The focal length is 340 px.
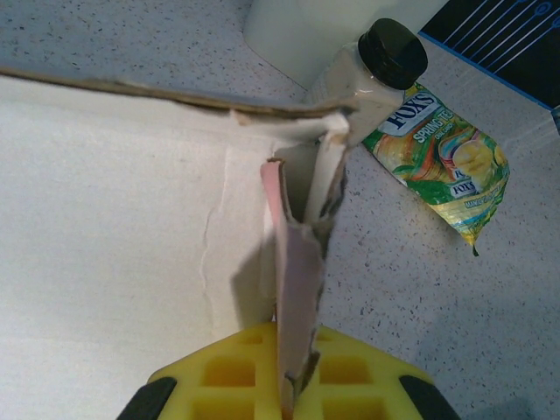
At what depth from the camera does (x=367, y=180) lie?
0.981ft

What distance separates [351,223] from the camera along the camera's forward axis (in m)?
0.271

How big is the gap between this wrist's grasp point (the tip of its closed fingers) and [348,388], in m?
0.035

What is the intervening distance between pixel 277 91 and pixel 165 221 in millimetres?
209

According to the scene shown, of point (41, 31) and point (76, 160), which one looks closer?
point (76, 160)

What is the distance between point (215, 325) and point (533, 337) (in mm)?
331

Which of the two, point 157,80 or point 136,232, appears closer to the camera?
point 136,232

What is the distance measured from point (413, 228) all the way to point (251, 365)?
0.261 m

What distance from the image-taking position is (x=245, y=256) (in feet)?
0.388

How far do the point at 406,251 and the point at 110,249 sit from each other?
23.6 centimetres

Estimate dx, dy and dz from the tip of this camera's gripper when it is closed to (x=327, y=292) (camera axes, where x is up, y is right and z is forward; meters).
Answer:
(-0.020, 0.031, 0.144)

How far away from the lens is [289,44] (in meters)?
0.280

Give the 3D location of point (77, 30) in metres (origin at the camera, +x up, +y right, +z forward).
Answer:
(0.125, -0.139, 0.231)

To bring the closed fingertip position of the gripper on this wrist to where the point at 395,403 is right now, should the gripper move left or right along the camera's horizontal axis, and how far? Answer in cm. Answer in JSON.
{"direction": "right", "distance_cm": 1.7}

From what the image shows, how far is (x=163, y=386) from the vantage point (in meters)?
0.061

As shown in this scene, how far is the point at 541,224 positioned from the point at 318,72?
0.327 metres

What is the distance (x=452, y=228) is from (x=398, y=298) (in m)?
0.108

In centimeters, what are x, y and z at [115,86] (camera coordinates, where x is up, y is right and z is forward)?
(8.2, -10.7, 21.9)

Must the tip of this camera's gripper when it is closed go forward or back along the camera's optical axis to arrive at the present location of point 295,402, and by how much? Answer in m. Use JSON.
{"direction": "back", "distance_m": 0.038}

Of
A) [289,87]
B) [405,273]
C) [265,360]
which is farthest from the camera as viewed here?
[289,87]

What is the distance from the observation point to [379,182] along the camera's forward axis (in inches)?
11.98

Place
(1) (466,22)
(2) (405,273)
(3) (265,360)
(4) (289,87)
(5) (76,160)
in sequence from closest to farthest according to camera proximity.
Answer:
(3) (265,360) → (5) (76,160) → (2) (405,273) → (4) (289,87) → (1) (466,22)

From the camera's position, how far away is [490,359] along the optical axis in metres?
0.280

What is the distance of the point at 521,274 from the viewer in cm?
34.4

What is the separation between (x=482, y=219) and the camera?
294 millimetres

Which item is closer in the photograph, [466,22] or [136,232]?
[136,232]

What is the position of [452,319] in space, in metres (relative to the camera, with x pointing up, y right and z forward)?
(-0.087, 0.141, 0.279)
